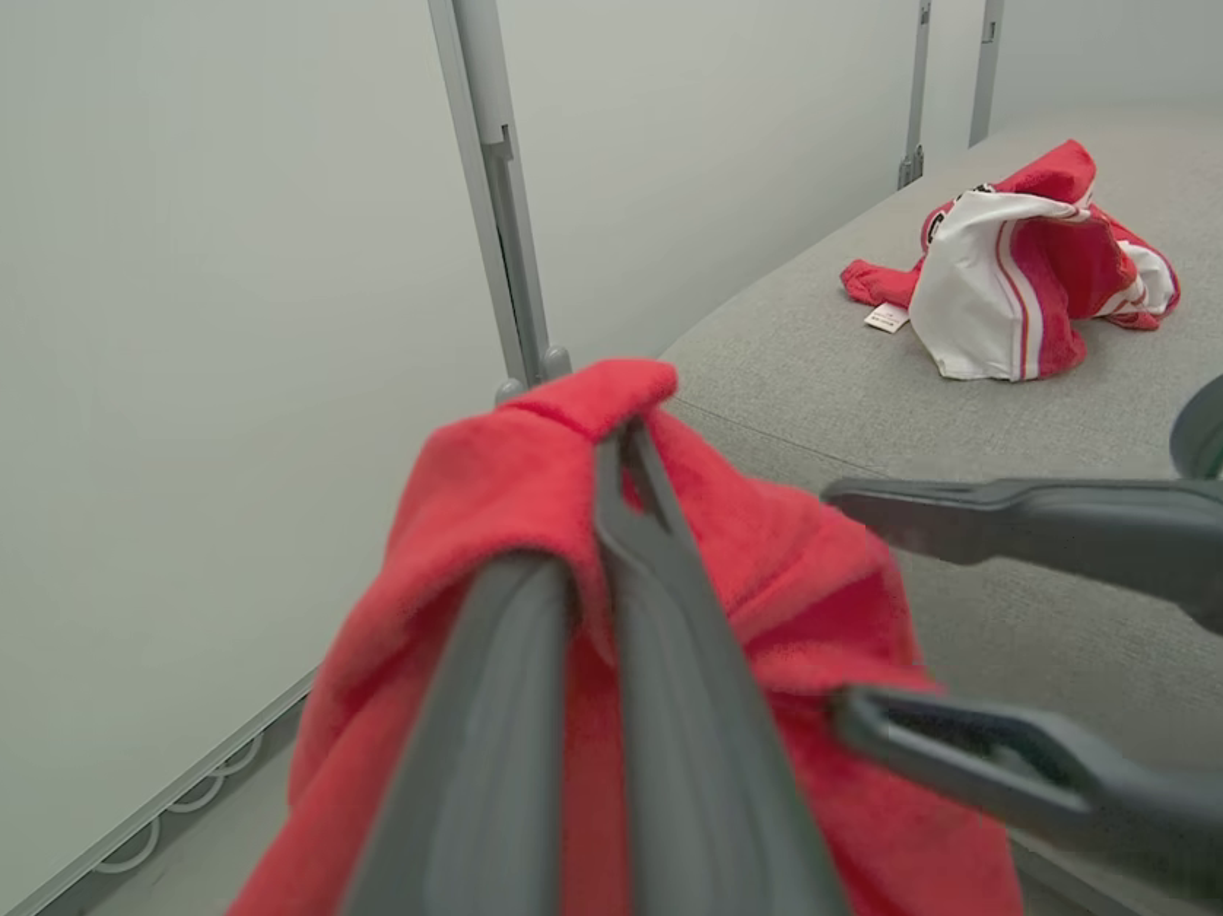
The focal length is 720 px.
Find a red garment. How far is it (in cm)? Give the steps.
Pixel: (1039, 263)
Endpoints: (966, 193), (1055, 372)
Size in pixels = sqrt((1055 - 966)^2 + (372 - 193)^2) = 200 px
Actual size: about 12.7 cm
Depth = focal length * actual size / size in pixels = 720 * 12.7 / 200 = 45.7 cm
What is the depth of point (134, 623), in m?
0.546
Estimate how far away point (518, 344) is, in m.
0.794
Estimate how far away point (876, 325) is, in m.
0.537
